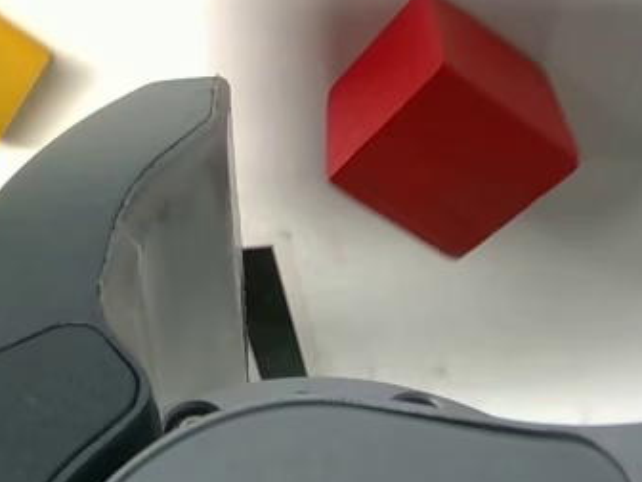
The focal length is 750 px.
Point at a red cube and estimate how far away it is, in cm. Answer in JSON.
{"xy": [449, 117], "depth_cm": 15.7}
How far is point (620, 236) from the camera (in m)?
0.220
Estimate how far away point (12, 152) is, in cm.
23.2
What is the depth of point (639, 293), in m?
0.232
